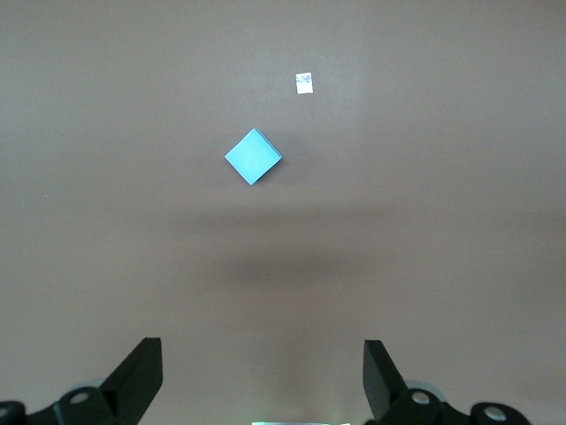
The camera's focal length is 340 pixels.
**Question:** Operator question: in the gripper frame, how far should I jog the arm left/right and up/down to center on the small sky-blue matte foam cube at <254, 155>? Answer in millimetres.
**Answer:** 37 mm left, 122 mm up

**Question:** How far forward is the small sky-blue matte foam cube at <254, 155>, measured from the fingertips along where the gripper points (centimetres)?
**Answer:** 36.0 cm

